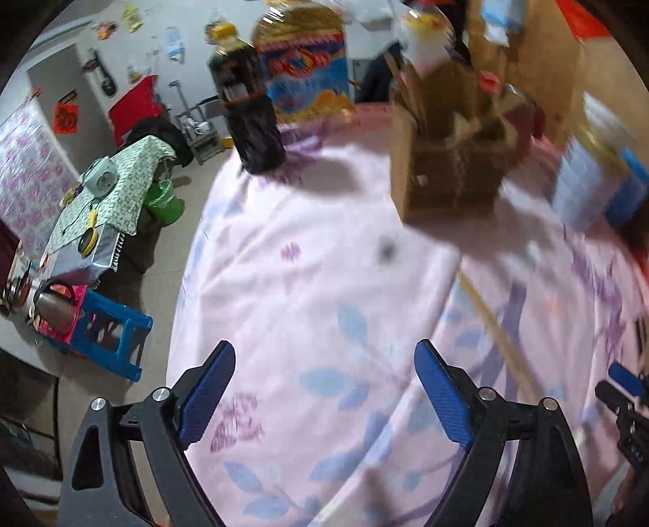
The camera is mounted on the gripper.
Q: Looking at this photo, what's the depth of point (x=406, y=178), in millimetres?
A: 248 millimetres
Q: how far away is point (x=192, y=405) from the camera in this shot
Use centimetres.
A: 6.6 centimetres
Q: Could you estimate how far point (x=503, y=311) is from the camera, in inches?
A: 9.0 inches
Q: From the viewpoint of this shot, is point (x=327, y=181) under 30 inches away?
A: Yes
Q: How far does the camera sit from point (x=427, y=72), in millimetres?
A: 184 millimetres
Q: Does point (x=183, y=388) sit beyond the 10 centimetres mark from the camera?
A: No
